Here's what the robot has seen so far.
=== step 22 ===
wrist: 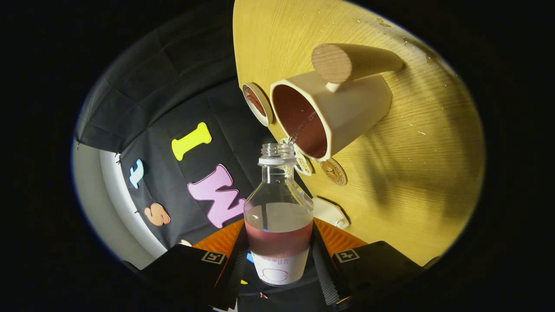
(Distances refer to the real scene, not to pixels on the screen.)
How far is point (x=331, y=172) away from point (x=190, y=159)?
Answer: around 73.6 centimetres
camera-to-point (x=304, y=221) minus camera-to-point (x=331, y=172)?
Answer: around -23.8 centimetres
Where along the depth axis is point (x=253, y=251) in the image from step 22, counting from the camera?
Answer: around 10.9 centimetres
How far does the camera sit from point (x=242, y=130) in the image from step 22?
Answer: around 74.1 centimetres
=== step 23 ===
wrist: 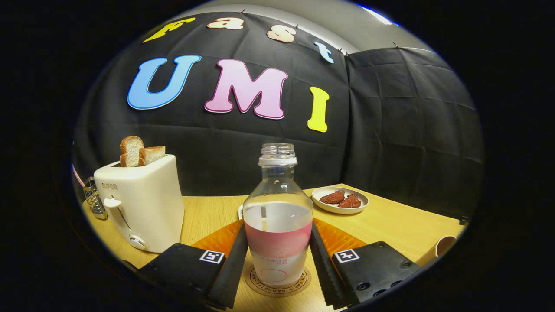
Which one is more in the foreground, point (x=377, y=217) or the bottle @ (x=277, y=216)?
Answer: the bottle @ (x=277, y=216)
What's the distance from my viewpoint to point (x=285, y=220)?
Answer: around 9.8 centimetres
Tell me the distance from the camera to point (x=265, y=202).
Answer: around 10.4 centimetres
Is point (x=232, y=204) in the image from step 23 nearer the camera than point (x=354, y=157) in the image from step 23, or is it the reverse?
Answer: point (x=232, y=204) in the image from step 23
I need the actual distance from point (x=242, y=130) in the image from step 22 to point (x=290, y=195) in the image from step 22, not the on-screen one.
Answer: around 70.7 centimetres
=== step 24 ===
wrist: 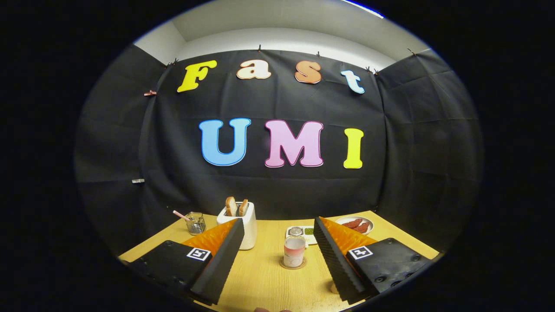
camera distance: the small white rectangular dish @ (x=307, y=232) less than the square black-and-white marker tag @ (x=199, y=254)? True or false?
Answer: false
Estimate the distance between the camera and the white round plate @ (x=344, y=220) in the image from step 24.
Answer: around 62.1 centimetres
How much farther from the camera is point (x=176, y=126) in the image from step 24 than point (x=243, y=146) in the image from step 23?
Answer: 15.2 centimetres
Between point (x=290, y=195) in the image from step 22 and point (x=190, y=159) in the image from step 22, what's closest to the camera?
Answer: point (x=290, y=195) in the image from step 22
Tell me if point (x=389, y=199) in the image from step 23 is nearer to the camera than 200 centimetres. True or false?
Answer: true
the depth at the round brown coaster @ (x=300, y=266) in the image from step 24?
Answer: around 31.4 centimetres
